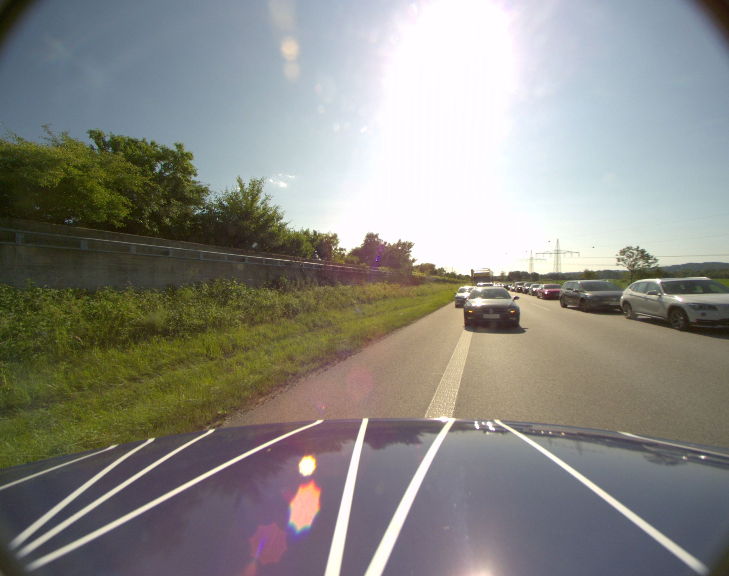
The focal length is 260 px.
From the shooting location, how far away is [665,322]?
802 centimetres

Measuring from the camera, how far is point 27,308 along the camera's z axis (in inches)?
180

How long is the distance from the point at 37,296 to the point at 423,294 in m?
27.6

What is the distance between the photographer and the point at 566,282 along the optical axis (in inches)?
3148

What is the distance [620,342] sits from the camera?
682 cm

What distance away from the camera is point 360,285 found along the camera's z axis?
18.3m

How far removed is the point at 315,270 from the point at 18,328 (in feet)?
32.8

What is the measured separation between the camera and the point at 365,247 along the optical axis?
2611 cm

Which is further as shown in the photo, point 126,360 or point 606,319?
point 606,319

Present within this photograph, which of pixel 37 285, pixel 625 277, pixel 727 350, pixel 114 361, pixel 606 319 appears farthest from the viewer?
pixel 625 277

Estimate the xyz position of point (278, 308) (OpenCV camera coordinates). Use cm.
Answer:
(-327, 68, 960)

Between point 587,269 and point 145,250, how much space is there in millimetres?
96432

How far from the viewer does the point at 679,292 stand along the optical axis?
9508 millimetres

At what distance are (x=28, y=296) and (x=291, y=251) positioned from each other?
9.02 metres

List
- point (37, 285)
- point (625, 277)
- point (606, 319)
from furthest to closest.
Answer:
point (625, 277) > point (606, 319) > point (37, 285)

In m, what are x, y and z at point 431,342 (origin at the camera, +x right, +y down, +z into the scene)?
(1.94, 1.52, 7.54)

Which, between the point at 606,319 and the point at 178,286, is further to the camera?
the point at 606,319

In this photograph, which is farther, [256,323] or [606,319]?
[606,319]

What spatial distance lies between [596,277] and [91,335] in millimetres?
96969

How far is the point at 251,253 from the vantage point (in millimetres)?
11200

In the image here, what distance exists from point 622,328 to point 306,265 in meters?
12.8

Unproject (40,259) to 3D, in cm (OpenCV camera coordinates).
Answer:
(-650, -62, 512)

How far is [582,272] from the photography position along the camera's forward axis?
7425cm
